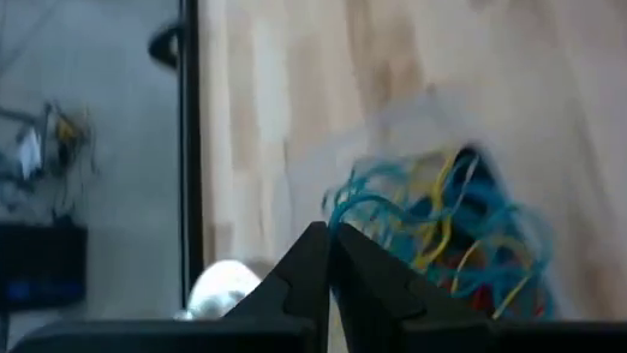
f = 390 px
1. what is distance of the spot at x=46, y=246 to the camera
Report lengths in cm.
Roughly 221.1 centimeters
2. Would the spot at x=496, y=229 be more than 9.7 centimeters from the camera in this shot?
Yes
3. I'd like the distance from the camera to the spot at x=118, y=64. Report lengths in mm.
Roughly 2467 millimeters
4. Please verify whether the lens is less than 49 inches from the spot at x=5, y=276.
No
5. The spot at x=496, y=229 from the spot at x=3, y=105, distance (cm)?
Roughly 482.8 centimeters
